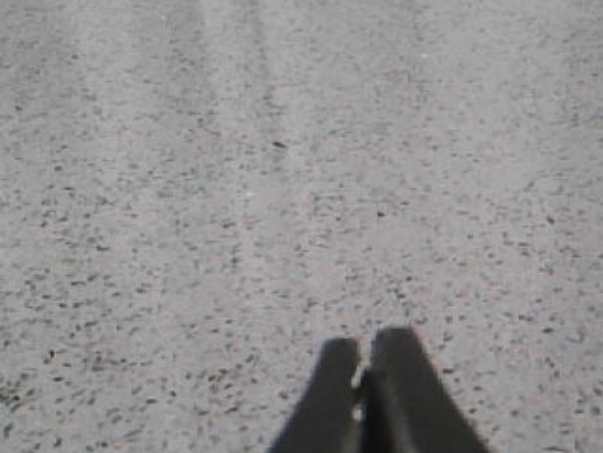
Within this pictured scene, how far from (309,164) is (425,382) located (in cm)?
22.1

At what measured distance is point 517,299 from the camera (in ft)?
0.818

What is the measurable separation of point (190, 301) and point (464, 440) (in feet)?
0.571

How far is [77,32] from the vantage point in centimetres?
42.6

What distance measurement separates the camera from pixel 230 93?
0.368m

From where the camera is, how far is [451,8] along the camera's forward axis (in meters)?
0.440

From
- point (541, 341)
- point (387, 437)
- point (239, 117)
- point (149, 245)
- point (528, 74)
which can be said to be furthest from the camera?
point (528, 74)

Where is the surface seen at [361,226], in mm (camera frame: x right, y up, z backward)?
(18, 0, -282)

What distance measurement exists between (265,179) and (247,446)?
116mm

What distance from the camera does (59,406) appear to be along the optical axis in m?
0.225

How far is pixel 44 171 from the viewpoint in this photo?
31.9 cm

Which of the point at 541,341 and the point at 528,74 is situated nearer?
the point at 541,341

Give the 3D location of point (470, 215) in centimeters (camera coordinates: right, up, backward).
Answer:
(5.3, 0.3, -28.6)

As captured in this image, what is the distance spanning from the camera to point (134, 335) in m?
0.246

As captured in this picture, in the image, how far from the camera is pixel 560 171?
1.001 feet

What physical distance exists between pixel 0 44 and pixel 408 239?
0.767 ft

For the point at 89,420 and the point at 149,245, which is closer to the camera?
the point at 89,420

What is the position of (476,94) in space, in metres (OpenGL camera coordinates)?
(0.069, 0.052, -0.358)

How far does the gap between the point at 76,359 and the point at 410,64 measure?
205mm

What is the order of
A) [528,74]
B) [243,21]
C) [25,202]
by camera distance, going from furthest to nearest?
1. [243,21]
2. [528,74]
3. [25,202]

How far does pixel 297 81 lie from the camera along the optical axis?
37.4cm

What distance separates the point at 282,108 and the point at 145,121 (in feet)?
0.169
